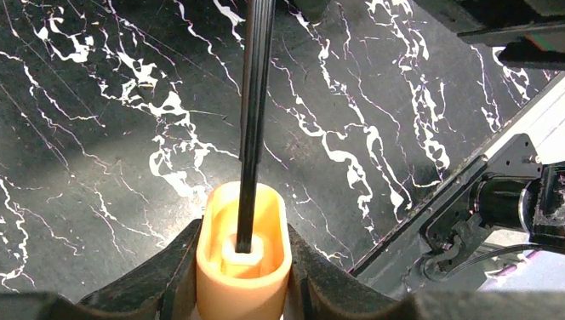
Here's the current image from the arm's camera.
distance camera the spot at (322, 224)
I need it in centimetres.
37.6
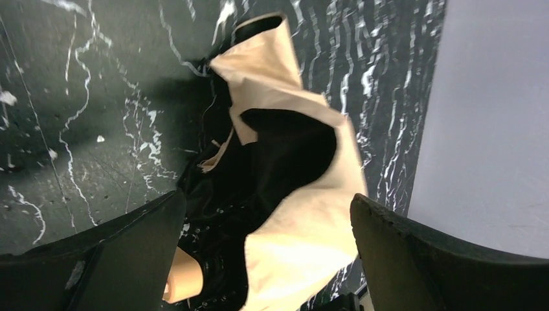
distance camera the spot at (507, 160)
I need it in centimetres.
49.8
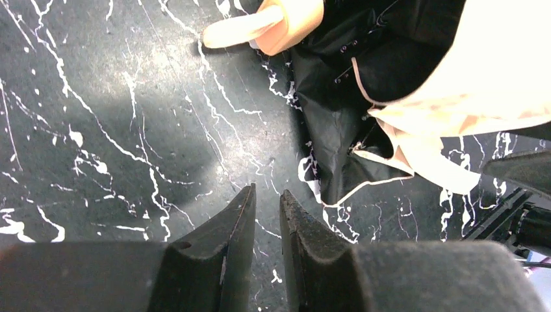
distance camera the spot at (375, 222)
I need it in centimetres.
28.5
